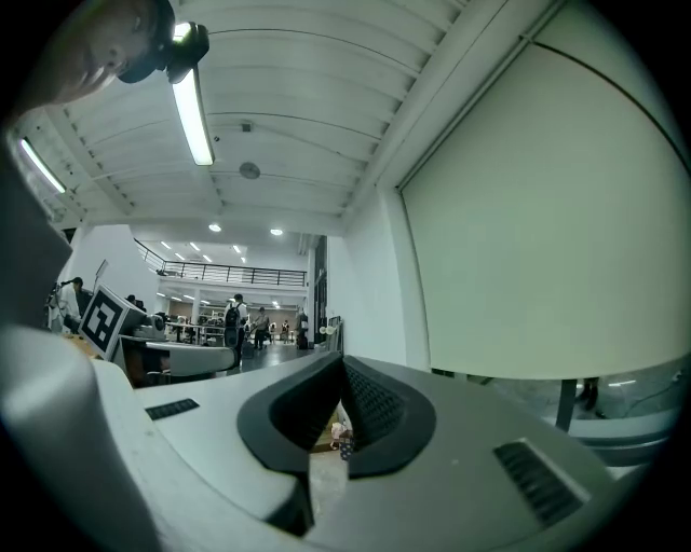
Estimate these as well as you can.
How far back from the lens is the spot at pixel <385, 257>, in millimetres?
1295
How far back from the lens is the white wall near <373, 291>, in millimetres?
1478
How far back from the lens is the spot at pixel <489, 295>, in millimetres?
651
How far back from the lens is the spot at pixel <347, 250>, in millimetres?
2230
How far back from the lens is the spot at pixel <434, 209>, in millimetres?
1029
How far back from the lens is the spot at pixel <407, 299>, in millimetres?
1093
